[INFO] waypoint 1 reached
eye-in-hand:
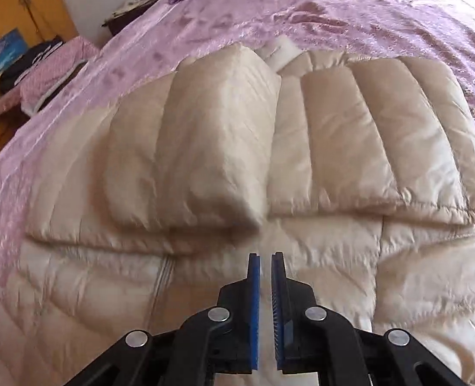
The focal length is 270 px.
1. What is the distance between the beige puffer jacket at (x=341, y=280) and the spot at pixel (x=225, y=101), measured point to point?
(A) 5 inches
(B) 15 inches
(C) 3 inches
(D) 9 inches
A
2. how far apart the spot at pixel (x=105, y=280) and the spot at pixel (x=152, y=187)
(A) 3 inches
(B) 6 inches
A
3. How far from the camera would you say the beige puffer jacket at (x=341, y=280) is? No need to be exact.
5 inches
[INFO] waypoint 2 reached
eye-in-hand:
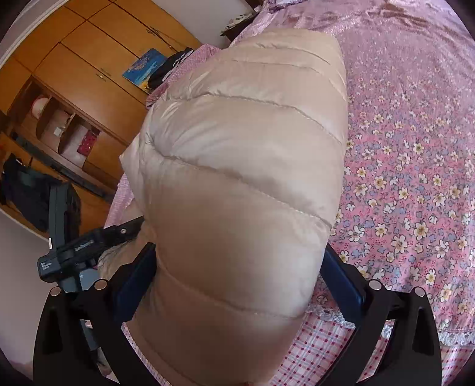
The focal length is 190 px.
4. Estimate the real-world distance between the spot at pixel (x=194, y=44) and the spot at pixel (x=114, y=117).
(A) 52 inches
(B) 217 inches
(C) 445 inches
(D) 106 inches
A
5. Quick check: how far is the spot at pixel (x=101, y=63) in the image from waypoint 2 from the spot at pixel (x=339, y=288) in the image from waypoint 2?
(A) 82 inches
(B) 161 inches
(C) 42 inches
A
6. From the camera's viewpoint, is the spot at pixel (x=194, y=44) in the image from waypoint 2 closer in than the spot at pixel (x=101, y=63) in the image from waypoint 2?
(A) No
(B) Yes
A
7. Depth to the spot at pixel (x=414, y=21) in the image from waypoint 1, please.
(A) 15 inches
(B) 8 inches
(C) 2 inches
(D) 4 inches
A
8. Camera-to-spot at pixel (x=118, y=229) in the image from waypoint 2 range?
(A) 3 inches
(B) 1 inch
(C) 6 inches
C
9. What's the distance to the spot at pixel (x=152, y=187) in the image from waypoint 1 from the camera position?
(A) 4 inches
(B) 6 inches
B
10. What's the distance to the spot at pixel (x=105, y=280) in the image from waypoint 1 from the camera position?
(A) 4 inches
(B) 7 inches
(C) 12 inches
B
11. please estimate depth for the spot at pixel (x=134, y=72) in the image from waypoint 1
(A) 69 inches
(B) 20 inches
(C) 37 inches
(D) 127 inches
B
